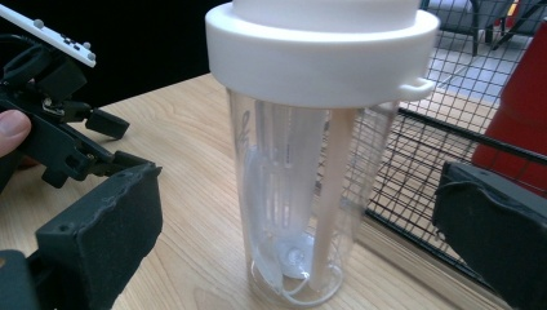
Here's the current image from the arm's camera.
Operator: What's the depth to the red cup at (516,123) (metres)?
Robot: Roughly 0.215 metres from the viewpoint.
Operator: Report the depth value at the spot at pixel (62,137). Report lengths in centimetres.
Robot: That's 20.4 centimetres.
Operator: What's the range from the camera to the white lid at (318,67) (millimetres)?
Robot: Somewhere near 78 millimetres.
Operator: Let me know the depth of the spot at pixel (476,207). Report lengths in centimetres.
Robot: I'd say 7.3 centimetres.
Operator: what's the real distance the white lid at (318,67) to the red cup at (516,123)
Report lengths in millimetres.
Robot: It comes to 223 millimetres.
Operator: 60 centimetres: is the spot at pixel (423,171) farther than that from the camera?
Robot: no
